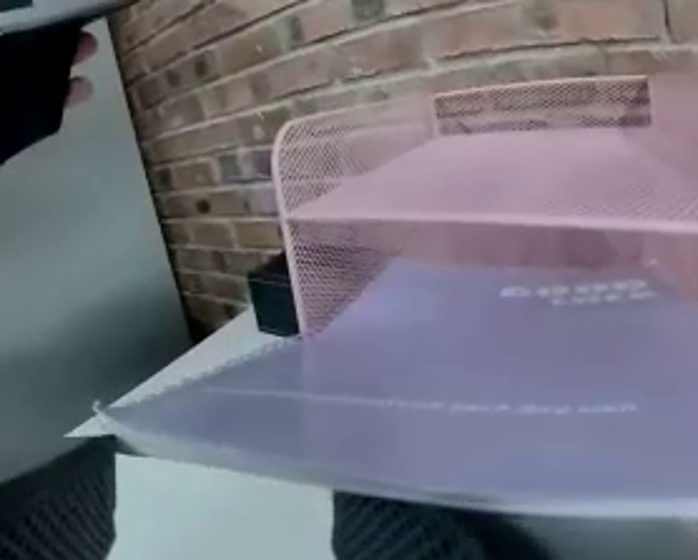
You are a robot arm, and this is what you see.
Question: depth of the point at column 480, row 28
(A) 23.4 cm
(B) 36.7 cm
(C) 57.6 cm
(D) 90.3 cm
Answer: B

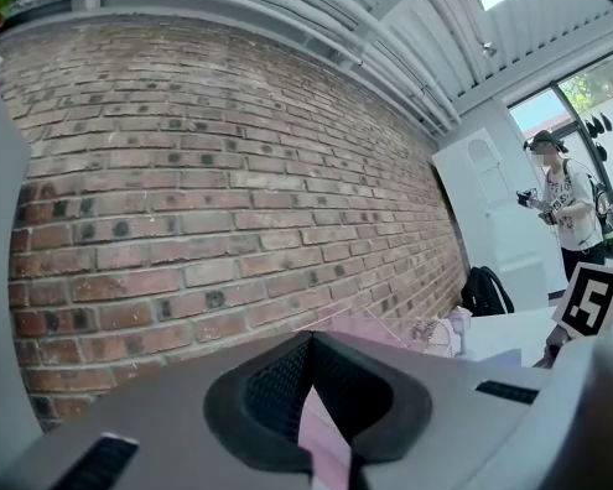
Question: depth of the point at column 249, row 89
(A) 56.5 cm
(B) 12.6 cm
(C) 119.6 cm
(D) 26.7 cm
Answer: A

